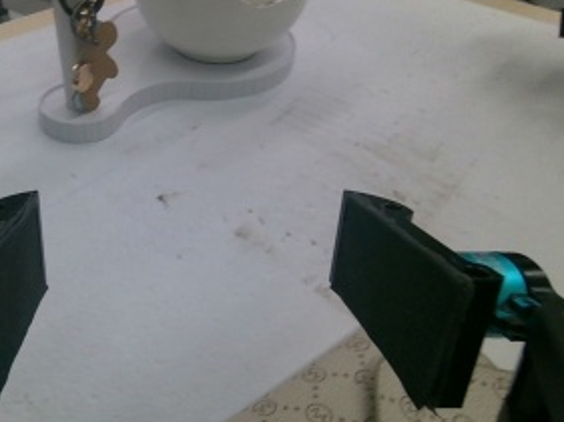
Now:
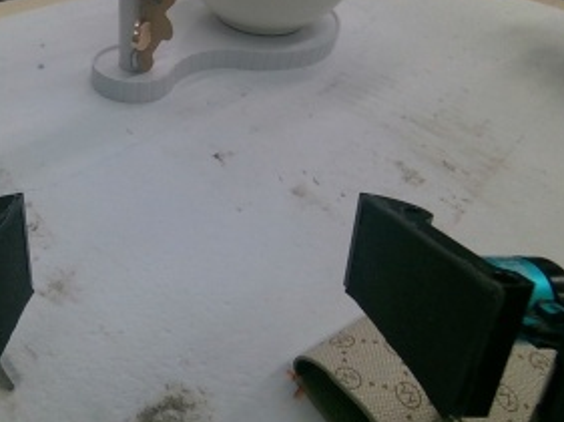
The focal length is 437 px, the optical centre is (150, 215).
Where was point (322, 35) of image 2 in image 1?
[277, 59]
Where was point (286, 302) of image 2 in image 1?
[219, 358]
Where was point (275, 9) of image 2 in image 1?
[223, 39]
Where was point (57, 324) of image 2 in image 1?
out of view
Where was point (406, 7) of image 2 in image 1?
[368, 22]
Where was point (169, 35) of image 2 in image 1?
[114, 73]
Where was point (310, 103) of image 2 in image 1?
[261, 133]
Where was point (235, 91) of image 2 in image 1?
[186, 124]
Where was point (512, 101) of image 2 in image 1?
[469, 120]
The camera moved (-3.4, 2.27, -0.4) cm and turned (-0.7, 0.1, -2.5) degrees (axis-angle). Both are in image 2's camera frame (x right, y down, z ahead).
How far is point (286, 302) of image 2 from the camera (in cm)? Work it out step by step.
In image 1: (219, 358)
Lens distortion: small
Corrected for the turn = (219, 358) rotated by (0.7, -0.1, 2.5) degrees = (212, 355)
Parallax in x = 212 - 286 = -74 px
Pixels from centre = 212 - 150 = 62 px
Depth = (focal length * move right - pixels from centre * move ahead) / parallax = (437 * (-3.4) - 62 * (-0.4)) / (-74) = (-1485.8 - (-24.8)) / (-74) = -1461 / (-74) = 19.7 cm
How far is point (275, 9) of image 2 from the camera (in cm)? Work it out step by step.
In image 1: (223, 39)
Lens distortion: small
Corrected for the turn = (223, 39) rotated by (0.7, -0.1, 2.5) degrees = (230, 36)
Parallax in x = 230 - 275 = -45 px
Pixels from centre = 230 - 150 = 80 px
Depth = (focal length * move right - pixels from centre * move ahead) / parallax = (437 * (-3.4) - 80 * (-0.4)) / (-45) = (-1485.8 - (-32)) / (-45) = -1453.8 / (-45) = 32.3 cm
